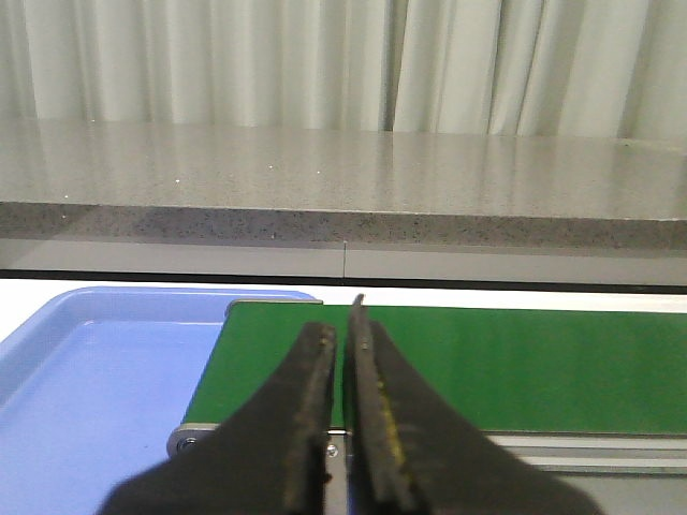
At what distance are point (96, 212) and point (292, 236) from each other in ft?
0.73

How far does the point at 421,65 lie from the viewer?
40.36 inches

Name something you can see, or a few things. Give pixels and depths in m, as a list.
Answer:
- green belt (537,366): 0.367 m
- blue tray (87,376): 0.448 m

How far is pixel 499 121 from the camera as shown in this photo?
3.523 ft

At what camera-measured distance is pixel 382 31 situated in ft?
3.28

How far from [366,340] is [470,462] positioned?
1.58 inches

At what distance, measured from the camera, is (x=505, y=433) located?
11.90 inches

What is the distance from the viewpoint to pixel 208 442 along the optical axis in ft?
0.23

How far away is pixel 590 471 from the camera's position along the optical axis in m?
0.31

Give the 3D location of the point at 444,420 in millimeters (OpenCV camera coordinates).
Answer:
(14, 27, 76)

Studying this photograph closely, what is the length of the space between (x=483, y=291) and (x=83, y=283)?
47.3 centimetres

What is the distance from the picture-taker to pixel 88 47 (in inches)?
39.88

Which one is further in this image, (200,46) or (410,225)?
(200,46)

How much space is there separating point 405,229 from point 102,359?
338 mm

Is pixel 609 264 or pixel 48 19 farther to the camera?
pixel 48 19

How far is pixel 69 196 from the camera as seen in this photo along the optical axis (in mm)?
621

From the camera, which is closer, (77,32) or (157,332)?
(157,332)

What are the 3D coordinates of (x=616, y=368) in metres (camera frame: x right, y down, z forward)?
(0.188, 0.093, 0.368)
